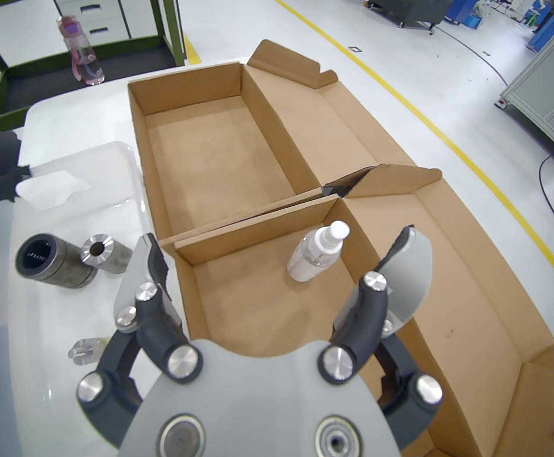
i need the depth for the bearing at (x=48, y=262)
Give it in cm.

Approximately 20.6 cm.

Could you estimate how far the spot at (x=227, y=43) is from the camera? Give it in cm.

Approximately 172.2 cm.

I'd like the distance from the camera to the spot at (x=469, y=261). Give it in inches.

Approximately 12.6 in.

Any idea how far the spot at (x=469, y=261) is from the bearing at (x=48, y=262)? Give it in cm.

Approximately 58.1 cm.

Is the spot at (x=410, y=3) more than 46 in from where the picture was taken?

Yes.

